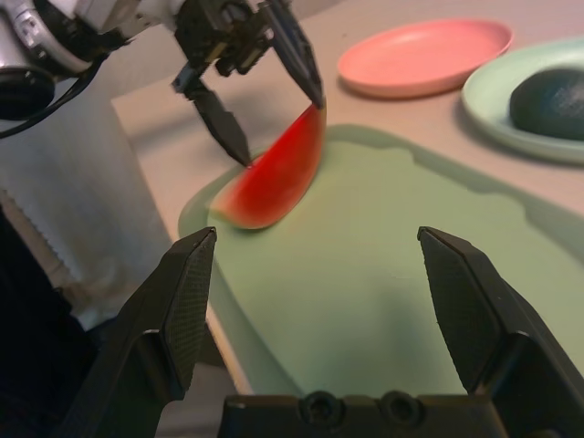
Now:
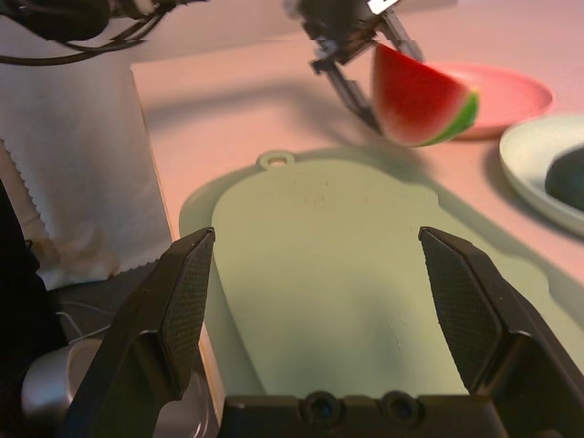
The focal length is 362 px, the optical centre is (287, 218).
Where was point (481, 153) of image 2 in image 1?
[449, 105]
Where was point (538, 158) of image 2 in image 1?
[503, 96]
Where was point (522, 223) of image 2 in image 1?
[494, 160]
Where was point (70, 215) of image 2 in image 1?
[91, 256]
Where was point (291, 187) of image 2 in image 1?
hidden
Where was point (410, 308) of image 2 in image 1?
[396, 262]
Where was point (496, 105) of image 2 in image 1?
[459, 54]
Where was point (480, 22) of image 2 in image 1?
out of view
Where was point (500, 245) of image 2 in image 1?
[475, 186]
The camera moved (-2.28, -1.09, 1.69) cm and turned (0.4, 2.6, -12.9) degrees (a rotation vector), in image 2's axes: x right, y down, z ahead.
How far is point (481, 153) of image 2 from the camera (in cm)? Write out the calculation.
In image 1: (449, 105)
Lens distortion: small
Corrected for the turn = (449, 105) rotated by (-0.4, -2.6, 12.9) degrees = (450, 146)
Shift in x = 450 - 481 = -31 px
Pixels from centre = 450 - 287 = 163 px
Depth = (focal length · move right - pixels from centre · move ahead) / shift = (362 · (-2.28) - 163 · 1.69) / (-31) = (-825.36 - 275.47) / (-31) = -1100.83 / (-31) = 35.5 cm
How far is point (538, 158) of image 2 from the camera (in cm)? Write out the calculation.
In image 1: (503, 96)
Lens distortion: small
Corrected for the turn = (503, 96) rotated by (-0.4, -2.6, 12.9) degrees = (502, 150)
Shift in x = 502 - 538 = -36 px
Pixels from centre = 502 - 287 = 215 px
Depth = (focal length · move right - pixels from centre · move ahead) / shift = (362 · (-2.28) - 215 · 1.69) / (-36) = (-825.36 - 363.35) / (-36) = -1188.71 / (-36) = 33.0 cm
